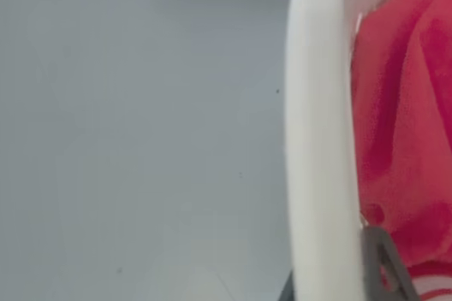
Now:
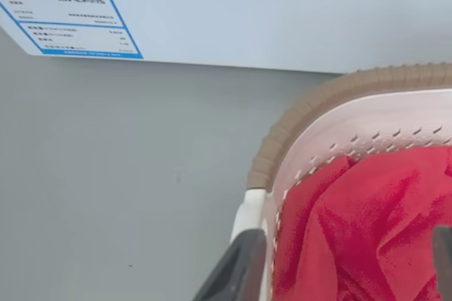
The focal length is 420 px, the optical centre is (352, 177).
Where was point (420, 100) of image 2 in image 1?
out of view
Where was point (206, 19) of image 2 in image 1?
out of view
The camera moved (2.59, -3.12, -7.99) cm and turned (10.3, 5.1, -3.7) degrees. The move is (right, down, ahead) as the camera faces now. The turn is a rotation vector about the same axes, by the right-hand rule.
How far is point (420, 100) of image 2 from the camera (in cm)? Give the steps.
In image 1: out of view, so can't triangulate
Depth ≈ 20.1 cm
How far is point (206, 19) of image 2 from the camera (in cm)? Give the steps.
In image 1: out of view, so can't triangulate
Depth ≈ 25.4 cm
